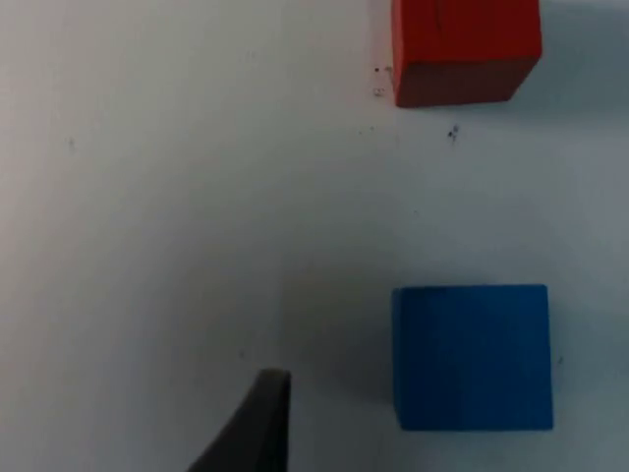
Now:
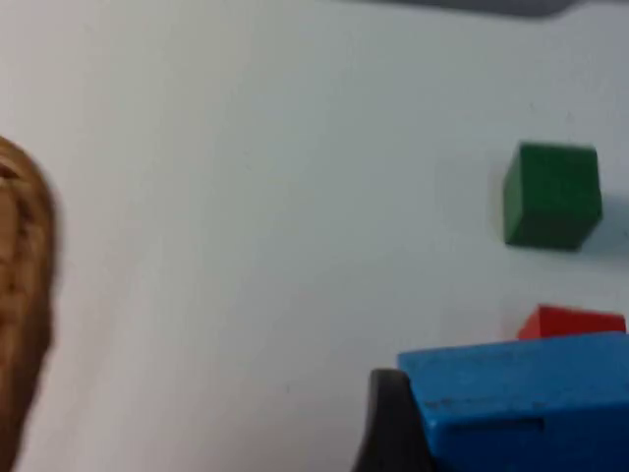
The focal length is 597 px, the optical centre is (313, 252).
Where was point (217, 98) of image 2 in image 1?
out of view
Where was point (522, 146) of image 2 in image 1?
out of view
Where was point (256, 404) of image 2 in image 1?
[56, 186]
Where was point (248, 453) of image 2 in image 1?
[58, 248]
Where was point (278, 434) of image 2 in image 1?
[92, 217]
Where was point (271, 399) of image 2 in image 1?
[76, 176]
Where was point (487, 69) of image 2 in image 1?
out of view
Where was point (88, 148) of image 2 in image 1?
out of view
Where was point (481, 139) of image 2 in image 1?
out of view
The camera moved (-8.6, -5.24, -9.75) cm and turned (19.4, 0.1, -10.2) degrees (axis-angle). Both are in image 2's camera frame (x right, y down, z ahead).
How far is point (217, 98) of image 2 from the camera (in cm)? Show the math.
In image 1: out of view, so can't triangulate
Estimated depth ≈ 46.9 cm
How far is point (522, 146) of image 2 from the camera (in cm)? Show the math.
In image 1: out of view, so can't triangulate
Estimated depth ≈ 38.5 cm
